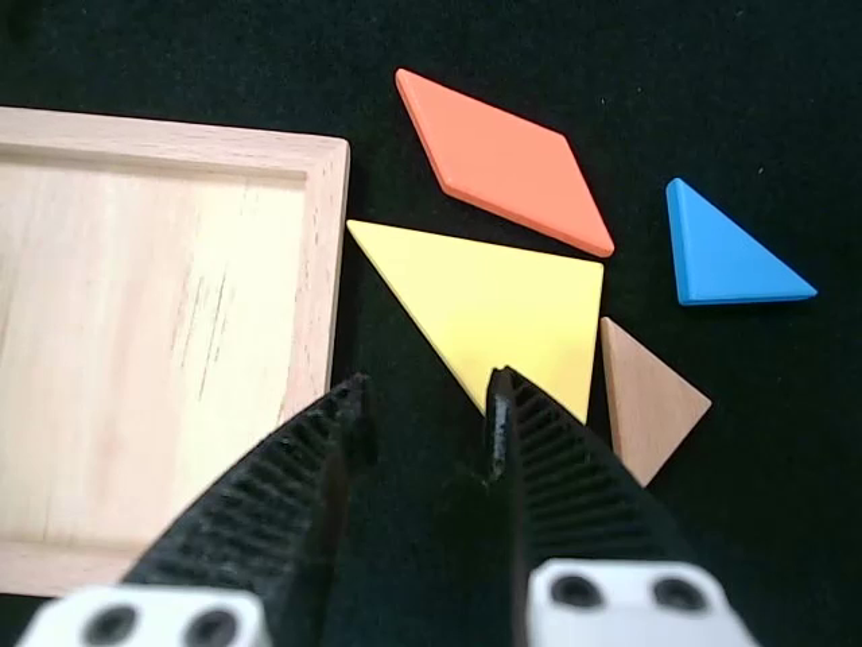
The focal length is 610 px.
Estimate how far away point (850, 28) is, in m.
0.181
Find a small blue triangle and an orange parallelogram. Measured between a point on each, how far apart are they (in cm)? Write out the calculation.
Small blue triangle: pixel (727, 248), depth ≈ 16.3 cm
Orange parallelogram: pixel (503, 161), depth ≈ 16.7 cm
Offset in the image plane ≈ 6.4 cm
Depth offset = 16.7 − 16.3 = 0.4 cm
Distance = √(offset in the image plane² + depth offset²) = √(6.4² + 0.4²) = 6.4 cm
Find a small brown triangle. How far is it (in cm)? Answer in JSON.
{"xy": [645, 398], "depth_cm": 15.8}
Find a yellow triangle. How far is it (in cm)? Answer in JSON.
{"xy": [505, 317], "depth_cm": 16.0}
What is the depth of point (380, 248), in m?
0.162
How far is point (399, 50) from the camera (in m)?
0.176
